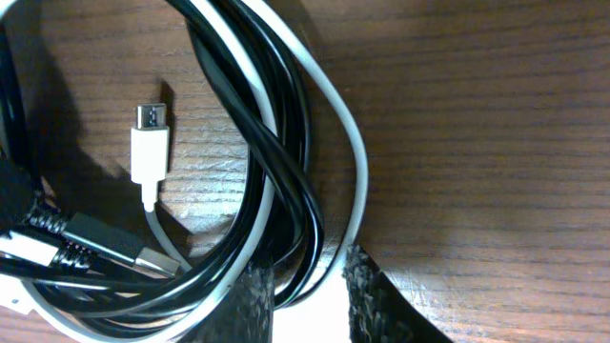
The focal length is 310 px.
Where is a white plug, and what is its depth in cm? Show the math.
Location: (151, 130)
Opposite edges: (132, 158), (168, 158)
Apparent size = 168 − 132 = 36 px
True size ≈ 1.1 cm
Depth = focal length × true size / apparent size = 310 × 1.1 / 36 = 9.5 cm
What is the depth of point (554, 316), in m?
0.09
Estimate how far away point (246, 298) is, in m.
0.07
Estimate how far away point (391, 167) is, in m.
0.09
